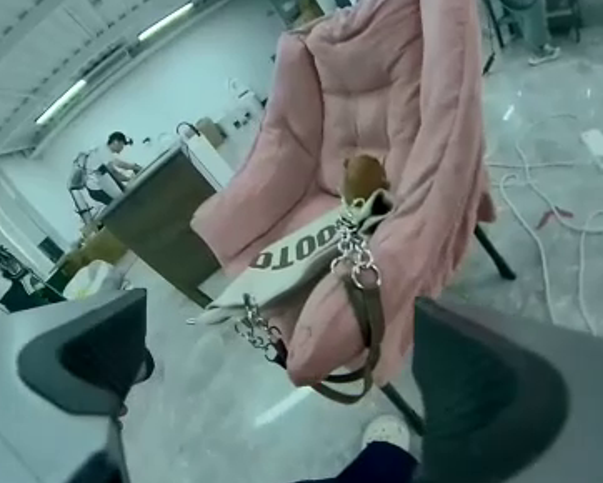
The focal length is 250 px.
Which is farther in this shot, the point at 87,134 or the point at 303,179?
the point at 87,134

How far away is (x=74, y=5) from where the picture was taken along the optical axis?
1.339 m

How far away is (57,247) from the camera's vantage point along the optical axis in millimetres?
3393

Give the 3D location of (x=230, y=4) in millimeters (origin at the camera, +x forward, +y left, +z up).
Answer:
(3169, 1230, 4293)

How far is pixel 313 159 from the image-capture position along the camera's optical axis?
2.328 ft

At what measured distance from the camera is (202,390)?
98.8 centimetres

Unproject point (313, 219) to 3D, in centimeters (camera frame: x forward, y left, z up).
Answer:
(67.9, -3.4, 5.9)

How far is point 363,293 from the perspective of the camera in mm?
259

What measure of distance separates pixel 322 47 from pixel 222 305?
0.654 m

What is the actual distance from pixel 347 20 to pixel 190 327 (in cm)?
150.5

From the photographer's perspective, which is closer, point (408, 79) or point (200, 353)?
point (408, 79)

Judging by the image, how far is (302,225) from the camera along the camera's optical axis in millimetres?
681

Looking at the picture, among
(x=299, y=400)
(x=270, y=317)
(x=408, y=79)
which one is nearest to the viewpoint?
(x=270, y=317)

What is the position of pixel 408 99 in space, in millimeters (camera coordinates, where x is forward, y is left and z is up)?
(441, -227, 276)

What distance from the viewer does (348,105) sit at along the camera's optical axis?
0.591 meters

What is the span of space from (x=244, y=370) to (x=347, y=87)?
41.59 inches

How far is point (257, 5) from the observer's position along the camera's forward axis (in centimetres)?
335.4

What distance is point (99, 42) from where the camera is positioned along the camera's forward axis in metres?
2.307

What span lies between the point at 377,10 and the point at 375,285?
1.762ft

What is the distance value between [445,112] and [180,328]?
1529 mm

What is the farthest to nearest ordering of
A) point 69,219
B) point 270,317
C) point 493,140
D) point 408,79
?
point 69,219 → point 493,140 → point 408,79 → point 270,317

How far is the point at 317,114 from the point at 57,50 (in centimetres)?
413.7

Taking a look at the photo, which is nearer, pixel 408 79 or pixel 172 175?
pixel 408 79
